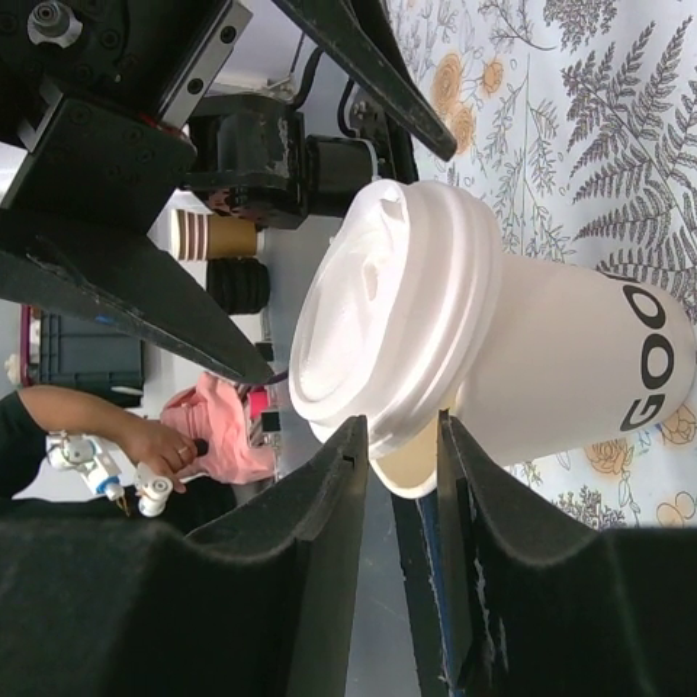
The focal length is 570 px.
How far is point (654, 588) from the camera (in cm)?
3.2
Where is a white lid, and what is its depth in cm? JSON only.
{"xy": [401, 298], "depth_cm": 14.9}
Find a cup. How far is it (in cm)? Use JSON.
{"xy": [549, 356], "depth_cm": 17.2}
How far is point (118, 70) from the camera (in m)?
0.17
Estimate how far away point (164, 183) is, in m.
0.20
